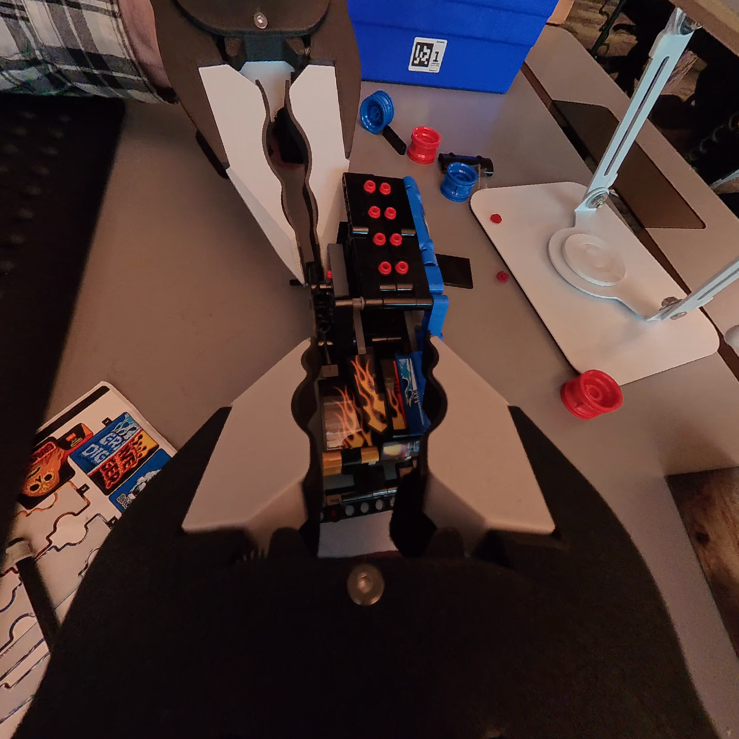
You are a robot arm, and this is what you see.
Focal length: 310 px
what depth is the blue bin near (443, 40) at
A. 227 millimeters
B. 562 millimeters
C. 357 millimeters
C.
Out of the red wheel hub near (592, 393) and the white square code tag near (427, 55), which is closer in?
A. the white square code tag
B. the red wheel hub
B.
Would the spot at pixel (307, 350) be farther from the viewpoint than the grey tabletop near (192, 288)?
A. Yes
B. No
B.
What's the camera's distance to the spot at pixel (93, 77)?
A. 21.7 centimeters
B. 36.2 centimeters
A.
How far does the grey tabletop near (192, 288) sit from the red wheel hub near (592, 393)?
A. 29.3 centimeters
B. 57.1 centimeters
A.
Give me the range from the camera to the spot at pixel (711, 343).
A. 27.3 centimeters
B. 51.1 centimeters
A.
